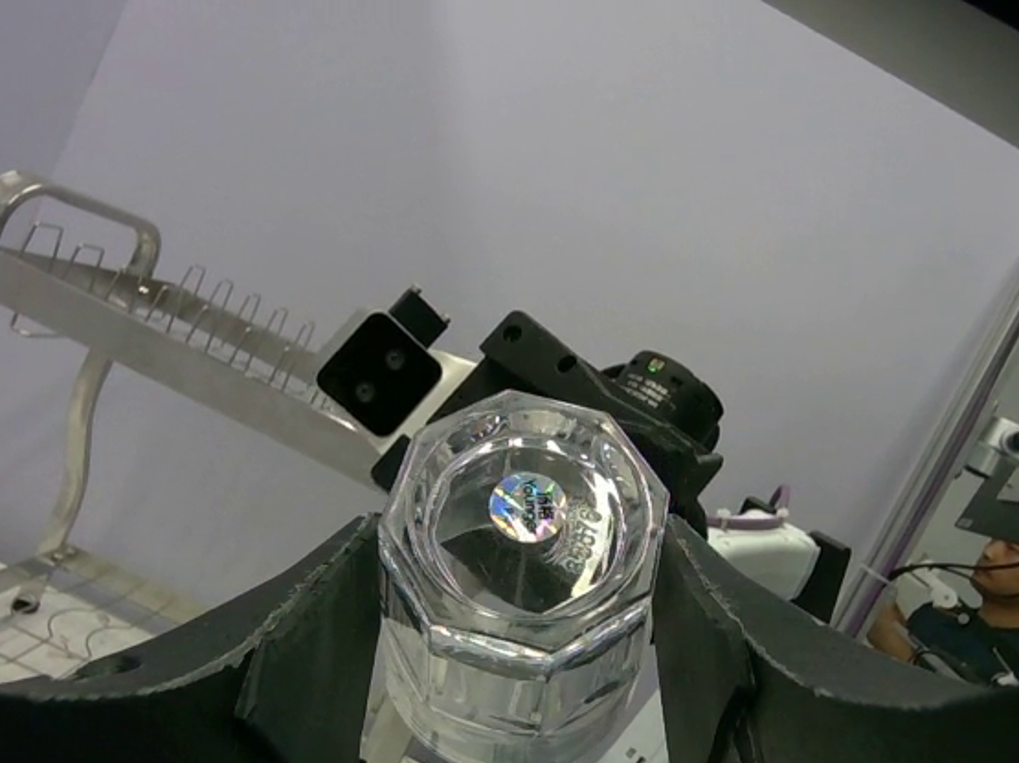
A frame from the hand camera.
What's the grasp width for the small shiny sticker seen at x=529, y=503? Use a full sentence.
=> To fit around the small shiny sticker seen at x=529, y=503, the fingers should spread 1.3 cm.
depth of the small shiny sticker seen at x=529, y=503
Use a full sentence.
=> The range from the camera to the small shiny sticker seen at x=529, y=503 is 12.1 cm.
